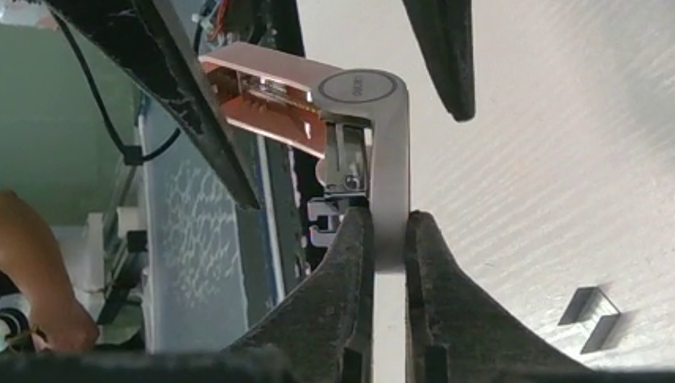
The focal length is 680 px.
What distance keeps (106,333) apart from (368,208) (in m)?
1.073

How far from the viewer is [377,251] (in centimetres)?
11.6

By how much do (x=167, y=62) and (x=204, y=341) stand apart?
1.715 ft

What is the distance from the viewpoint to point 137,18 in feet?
0.444

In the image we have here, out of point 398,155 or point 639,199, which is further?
point 639,199

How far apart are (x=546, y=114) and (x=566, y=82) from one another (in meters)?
0.014

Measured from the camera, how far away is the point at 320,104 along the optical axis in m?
0.175

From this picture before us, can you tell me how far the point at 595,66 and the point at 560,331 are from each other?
3.49 inches

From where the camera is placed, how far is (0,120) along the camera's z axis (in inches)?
69.44

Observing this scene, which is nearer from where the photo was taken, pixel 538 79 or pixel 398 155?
pixel 398 155

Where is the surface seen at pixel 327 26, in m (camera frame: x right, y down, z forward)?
(-0.006, -0.099, 0.402)

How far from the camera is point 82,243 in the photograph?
1189 millimetres

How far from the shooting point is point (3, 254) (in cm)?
110.3

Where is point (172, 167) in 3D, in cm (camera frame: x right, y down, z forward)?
(-17.9, -2.7, 76.3)

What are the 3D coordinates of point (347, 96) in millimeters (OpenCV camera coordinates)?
(3, -25, 176)

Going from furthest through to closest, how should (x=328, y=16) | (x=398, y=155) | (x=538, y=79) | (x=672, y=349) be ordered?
(x=328, y=16)
(x=538, y=79)
(x=672, y=349)
(x=398, y=155)

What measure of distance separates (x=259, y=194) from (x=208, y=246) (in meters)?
0.142

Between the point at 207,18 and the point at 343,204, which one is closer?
the point at 343,204

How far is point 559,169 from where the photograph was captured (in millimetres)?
225

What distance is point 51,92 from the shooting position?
1.750 metres

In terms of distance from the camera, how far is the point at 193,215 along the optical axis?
2.229 feet

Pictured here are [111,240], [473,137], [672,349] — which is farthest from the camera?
[111,240]

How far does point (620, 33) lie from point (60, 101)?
1.776 meters
